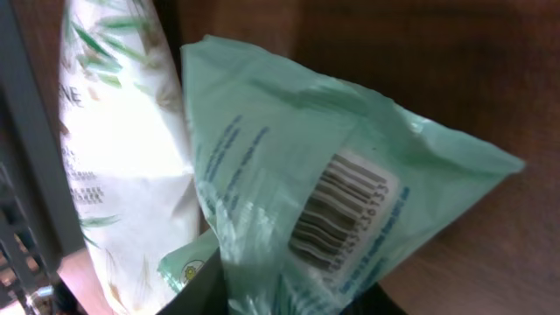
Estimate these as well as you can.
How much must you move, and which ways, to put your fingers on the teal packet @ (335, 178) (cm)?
Right 1.3 centimetres / up 4.1 centimetres / back 1.6 centimetres.
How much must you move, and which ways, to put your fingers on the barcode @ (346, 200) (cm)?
Right 1.6 centimetres / up 3.6 centimetres / back 1.9 centimetres.
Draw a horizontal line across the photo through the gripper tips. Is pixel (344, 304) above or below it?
Below.
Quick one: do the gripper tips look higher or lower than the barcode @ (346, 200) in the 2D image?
Lower.
